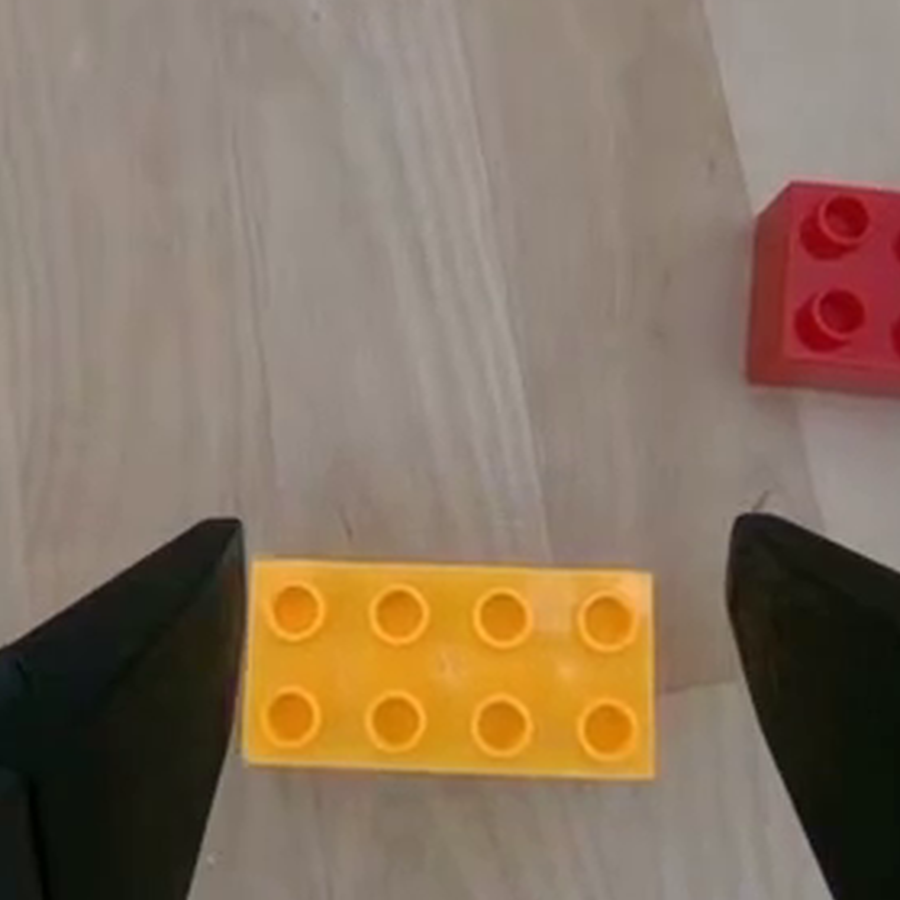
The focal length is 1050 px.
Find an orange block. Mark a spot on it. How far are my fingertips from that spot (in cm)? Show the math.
Where the fingertips would meet: pixel (478, 559), depth: about 10.9 cm
Orange block: pixel (453, 666), depth: about 15.8 cm
Forward = object depth - fingertip depth = 15.8 - 10.9 = 4.9 cm
Right of the fingertips: about 0.1 cm
Down from the fingertips: about 2.5 cm
Distance = sqrt(forward^2 + right^2 + down^2) = sqrt(4.9^2 + 0.1^2 + 2.5^2) = 5.5 cm
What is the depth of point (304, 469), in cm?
18.7
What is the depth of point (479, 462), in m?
0.186
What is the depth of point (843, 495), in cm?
18.2
